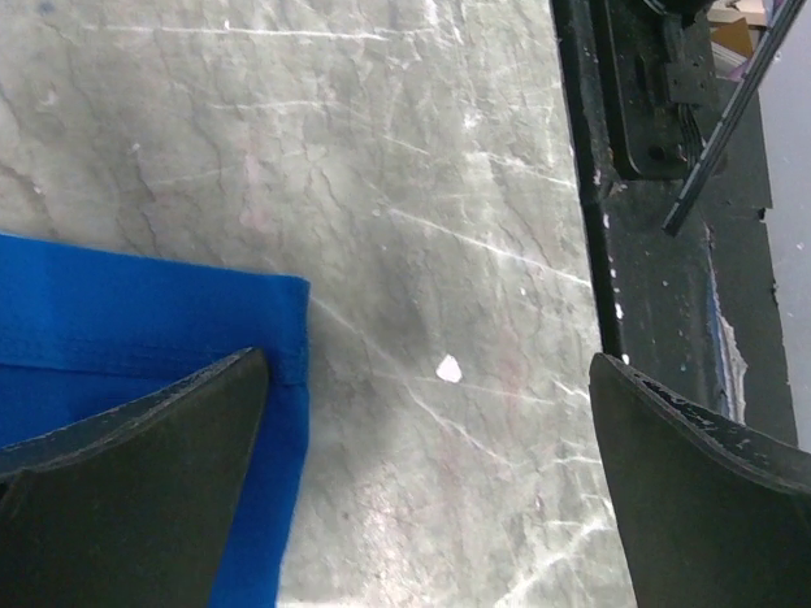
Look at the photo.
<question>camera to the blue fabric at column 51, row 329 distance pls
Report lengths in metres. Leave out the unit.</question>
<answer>0.133</answer>
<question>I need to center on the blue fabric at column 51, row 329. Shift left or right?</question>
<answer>left</answer>
